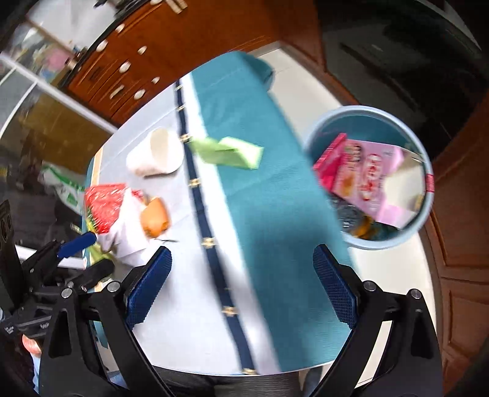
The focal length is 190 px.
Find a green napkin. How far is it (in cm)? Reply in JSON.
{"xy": [233, 152], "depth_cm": 20.6}
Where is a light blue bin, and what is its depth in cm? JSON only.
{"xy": [364, 123], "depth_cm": 27.2}
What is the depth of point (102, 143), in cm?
110.3
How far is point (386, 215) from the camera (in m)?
0.220
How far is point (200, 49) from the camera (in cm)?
84.9
